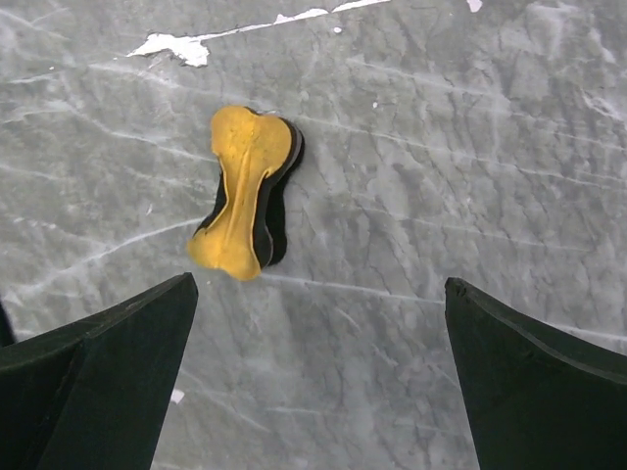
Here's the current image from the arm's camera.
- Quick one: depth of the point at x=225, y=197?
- ~18.6 cm
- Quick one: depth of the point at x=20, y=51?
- ~19.4 cm
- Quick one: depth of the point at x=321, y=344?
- ~22.4 cm
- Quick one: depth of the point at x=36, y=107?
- ~20.0 cm
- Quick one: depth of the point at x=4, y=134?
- ~20.3 cm
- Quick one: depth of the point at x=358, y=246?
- ~21.0 cm
